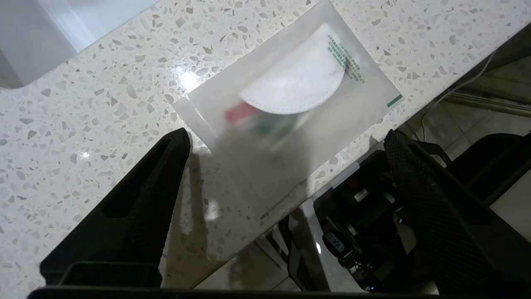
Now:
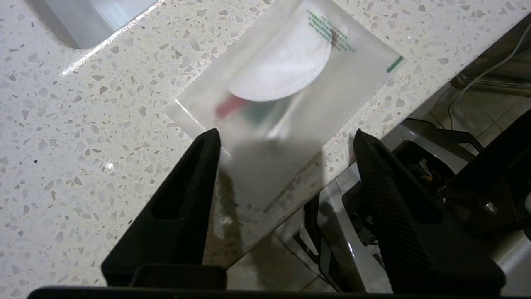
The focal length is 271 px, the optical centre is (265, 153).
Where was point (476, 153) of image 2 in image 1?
[444, 164]
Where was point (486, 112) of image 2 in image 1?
[457, 124]
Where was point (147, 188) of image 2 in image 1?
hidden
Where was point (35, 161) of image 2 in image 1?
out of view
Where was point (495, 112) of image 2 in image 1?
[465, 124]
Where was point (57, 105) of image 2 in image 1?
out of view
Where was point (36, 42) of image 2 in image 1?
out of view
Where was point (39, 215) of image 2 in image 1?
out of view
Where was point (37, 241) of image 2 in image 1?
out of view
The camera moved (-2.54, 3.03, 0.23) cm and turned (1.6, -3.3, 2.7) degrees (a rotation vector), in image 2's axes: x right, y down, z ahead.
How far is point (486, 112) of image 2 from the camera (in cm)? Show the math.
Same point in image 1: (457, 124)
Lens distortion: small
Corrected for the turn = (457, 124) rotated by (-1.6, 3.3, -2.7) degrees = (479, 121)
Disparity in y = 121 - 112 = 9 px, too small to triangulate
Depth ≈ 99.3 cm
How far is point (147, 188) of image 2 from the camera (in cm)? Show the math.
Same point in image 1: hidden, so can't triangulate
Depth ≈ 13.1 cm
